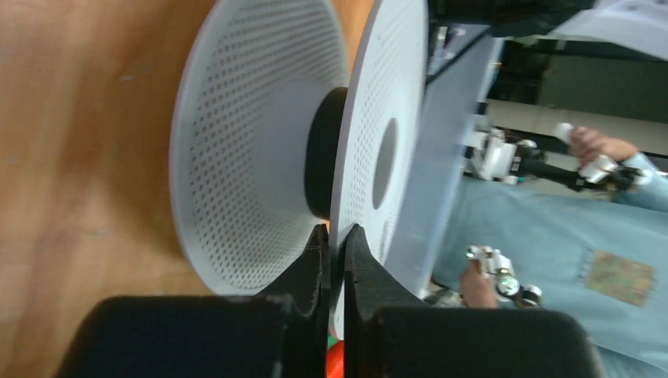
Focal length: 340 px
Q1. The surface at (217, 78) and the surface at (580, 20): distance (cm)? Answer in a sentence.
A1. In the real scene, the surface at (217, 78) and the surface at (580, 20) are separated by 36.8 cm, point to point.

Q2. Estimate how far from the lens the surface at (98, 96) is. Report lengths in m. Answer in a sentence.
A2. The z-distance from the camera to the surface at (98, 96) is 0.134 m.

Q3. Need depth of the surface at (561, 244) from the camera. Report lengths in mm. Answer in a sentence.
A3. In this image, the depth of the surface at (561, 244) is roughly 850 mm.

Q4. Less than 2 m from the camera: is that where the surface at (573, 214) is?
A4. yes

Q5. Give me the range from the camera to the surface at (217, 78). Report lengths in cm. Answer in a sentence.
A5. Measured from the camera, the surface at (217, 78) is 13.9 cm away.

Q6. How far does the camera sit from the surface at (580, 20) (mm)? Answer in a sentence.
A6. From where the picture was taken, the surface at (580, 20) is about 333 mm away.

